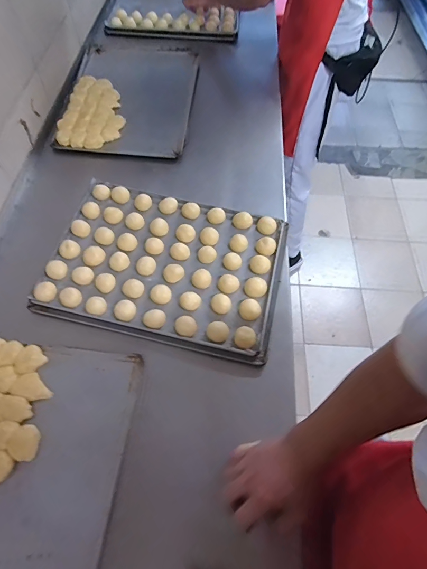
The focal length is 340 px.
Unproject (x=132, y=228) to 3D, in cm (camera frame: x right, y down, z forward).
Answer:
(-17.3, -12.0, 72.8)

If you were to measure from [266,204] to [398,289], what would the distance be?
47.28 inches

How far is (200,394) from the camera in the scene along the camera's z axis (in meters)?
0.593

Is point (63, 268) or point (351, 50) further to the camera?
point (351, 50)

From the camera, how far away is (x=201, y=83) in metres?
1.057

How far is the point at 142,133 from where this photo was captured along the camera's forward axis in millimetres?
894

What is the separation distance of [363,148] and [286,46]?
56.25 inches

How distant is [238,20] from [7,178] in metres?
0.969

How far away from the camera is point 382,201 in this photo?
6.549 feet

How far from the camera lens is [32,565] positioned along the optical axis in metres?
0.457

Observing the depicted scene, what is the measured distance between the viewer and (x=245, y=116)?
36.63 inches

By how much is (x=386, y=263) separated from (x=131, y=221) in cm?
150.3

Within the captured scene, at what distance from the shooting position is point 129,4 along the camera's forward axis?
1271mm

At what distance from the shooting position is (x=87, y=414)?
1.821 feet

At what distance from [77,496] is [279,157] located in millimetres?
825

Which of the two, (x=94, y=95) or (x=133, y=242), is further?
(x=94, y=95)

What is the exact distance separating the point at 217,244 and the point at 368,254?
4.386ft

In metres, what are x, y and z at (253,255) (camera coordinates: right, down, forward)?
(0.085, -0.062, 0.720)

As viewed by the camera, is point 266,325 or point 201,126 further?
point 201,126

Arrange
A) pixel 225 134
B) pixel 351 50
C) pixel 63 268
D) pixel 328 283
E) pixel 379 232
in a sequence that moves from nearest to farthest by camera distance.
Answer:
pixel 63 268
pixel 225 134
pixel 351 50
pixel 328 283
pixel 379 232

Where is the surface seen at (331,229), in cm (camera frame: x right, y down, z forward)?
(63.8, -29.8, 183.9)

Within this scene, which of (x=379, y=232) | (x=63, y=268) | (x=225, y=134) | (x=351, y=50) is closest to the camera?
(x=63, y=268)

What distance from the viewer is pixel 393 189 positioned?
2.042m
